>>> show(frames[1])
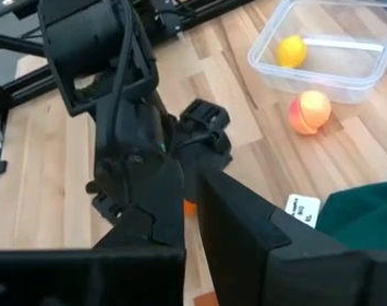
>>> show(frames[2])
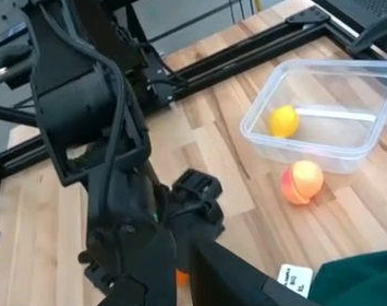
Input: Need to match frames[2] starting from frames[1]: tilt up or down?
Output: up
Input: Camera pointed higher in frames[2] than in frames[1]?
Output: yes
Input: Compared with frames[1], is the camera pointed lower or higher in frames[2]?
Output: higher
